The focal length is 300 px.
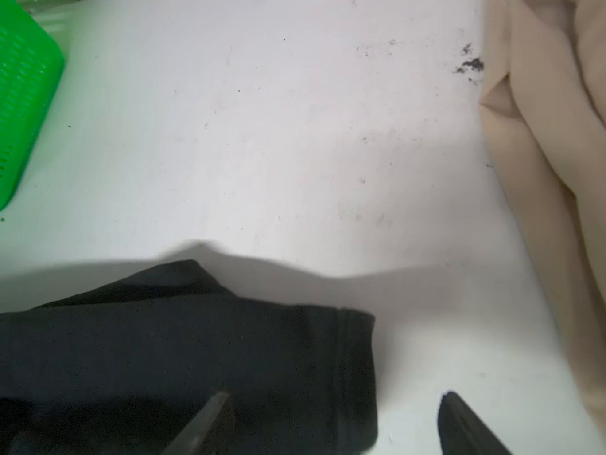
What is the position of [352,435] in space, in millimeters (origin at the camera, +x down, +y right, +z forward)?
(90, 24, 134)

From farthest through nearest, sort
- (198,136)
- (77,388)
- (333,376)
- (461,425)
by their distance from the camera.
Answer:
1. (198,136)
2. (77,388)
3. (333,376)
4. (461,425)

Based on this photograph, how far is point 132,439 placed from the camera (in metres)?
0.163

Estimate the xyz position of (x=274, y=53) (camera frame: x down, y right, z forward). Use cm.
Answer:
(-13.4, -2.2, 25.6)

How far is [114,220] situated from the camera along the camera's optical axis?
0.918ft

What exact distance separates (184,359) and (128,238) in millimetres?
140

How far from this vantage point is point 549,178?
0.456 feet

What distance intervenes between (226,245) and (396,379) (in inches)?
5.64

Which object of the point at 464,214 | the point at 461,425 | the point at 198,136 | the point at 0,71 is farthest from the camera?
the point at 0,71

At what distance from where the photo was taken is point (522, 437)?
0.430ft

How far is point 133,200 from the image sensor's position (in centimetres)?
27.8

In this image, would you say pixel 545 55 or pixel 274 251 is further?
pixel 274 251

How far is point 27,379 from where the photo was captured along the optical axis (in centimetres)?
19.5

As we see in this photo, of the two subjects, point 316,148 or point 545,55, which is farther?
point 316,148

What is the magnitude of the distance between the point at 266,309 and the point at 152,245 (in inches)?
5.39

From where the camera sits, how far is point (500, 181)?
0.532 feet

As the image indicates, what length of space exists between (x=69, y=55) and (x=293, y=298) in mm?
384

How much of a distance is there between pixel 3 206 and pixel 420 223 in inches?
16.09

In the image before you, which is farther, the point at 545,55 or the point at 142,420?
the point at 142,420

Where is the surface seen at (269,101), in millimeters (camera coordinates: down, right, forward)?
(-93, -25, 245)

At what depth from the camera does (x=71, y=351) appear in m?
0.190

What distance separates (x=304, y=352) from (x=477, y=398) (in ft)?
0.302

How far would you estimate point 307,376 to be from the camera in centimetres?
14.6
